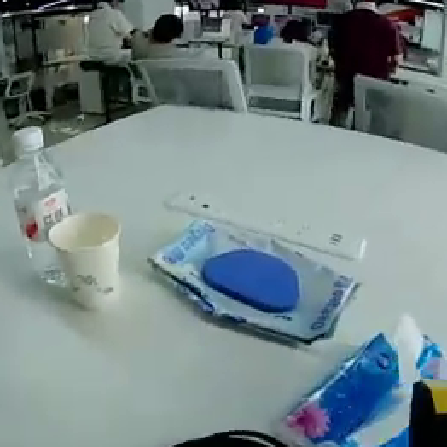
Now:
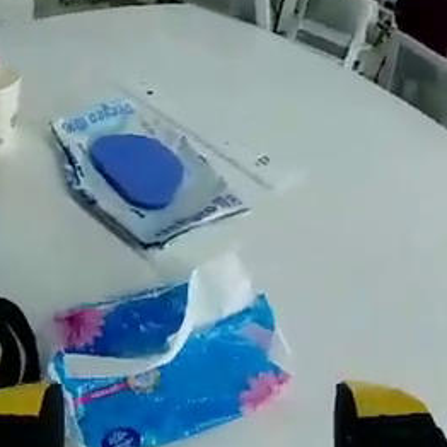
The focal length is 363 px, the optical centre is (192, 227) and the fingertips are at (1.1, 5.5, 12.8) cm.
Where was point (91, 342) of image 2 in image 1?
[327, 428]
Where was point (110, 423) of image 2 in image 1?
out of view
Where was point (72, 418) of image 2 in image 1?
out of view
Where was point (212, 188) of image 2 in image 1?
[322, 275]
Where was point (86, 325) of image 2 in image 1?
[315, 418]
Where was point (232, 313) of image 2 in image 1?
[421, 358]
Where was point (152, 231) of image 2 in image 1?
[306, 327]
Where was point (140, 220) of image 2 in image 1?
[290, 322]
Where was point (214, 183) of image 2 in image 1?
[319, 270]
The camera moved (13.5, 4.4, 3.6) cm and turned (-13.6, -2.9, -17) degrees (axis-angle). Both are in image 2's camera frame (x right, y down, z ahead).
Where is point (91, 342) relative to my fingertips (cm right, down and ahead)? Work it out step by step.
Match in image 1: (327, 428)
Lens distortion: too large to triangulate
Depth by eye ≈ 21.3 cm
Right of the camera ≈ -6.4 cm
Down from the camera ≈ 7.2 cm
Offset = (right, down, depth) − fingertips = (-6.4, 7.2, 21.3) − (1.1, 5.5, 12.8) = (-7.5, 1.7, 8.5) cm
Is that point where the fingertips would close? no
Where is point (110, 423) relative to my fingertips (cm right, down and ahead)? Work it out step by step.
Match in image 1: out of view, so can't triangulate
Depth by eye ≈ 17.6 cm
Right of the camera ≈ -4.6 cm
Down from the camera ≈ 10.9 cm
Offset = (right, down, depth) − fingertips = (-4.6, 10.9, 17.6) − (1.1, 5.5, 12.8) = (-5.7, 5.4, 4.8) cm
Is that point where the fingertips would close? no
